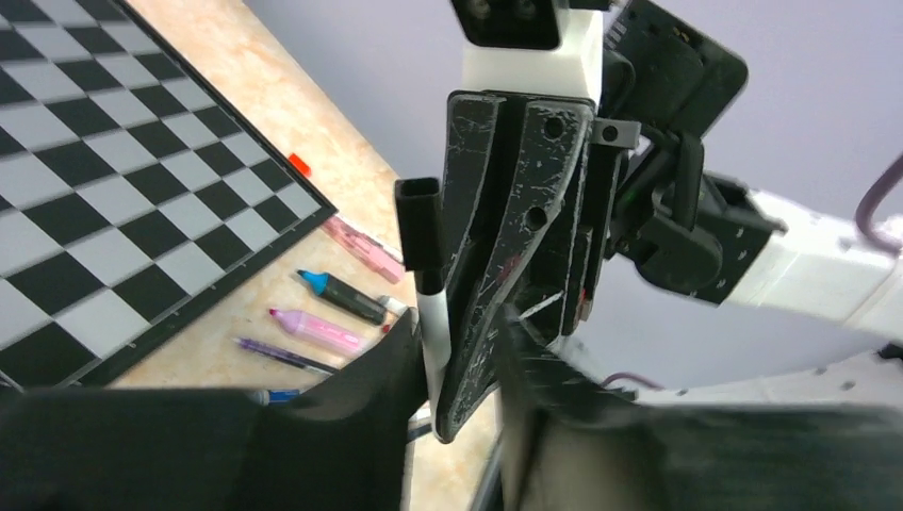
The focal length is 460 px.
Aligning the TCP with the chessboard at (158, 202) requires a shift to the left.
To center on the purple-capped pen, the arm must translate left.
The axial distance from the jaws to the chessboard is 18.0 cm.
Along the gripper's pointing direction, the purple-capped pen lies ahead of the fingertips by 9.8 cm.
